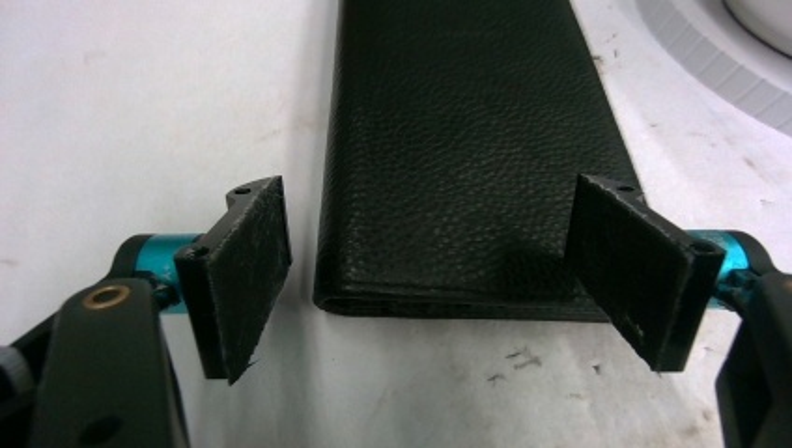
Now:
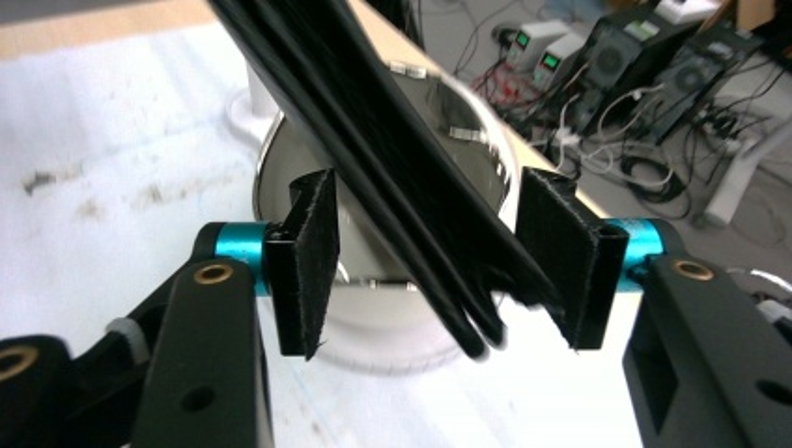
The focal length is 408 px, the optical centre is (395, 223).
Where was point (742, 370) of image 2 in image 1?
on the gripper
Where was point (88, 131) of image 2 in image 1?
out of view
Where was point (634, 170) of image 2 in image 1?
out of view
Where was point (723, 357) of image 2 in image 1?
on the gripper
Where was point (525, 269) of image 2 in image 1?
on the gripper
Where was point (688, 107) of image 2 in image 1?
out of view
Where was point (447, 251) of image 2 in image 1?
moved
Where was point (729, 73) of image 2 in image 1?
out of view
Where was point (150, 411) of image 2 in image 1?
on the gripper
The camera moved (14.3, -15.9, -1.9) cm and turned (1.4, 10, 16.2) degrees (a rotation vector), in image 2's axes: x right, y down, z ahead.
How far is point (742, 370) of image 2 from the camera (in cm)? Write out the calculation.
Same point in image 1: it moves with the camera, so can't triangulate
Estimated depth: about 5.3 cm
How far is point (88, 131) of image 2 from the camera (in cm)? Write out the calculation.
Same point in image 1: out of view, so can't triangulate
Estimated depth: about 29.3 cm
